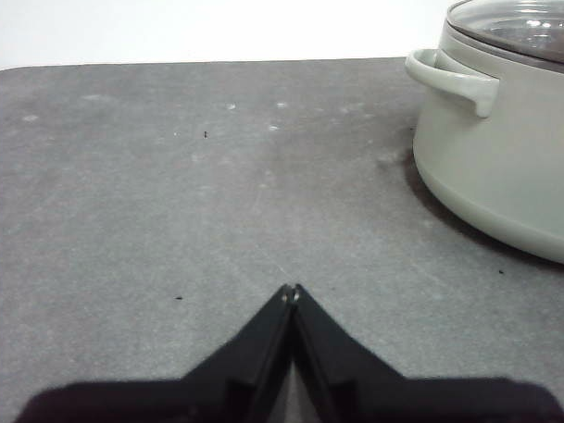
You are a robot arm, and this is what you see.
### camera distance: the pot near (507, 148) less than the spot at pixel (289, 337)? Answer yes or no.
no

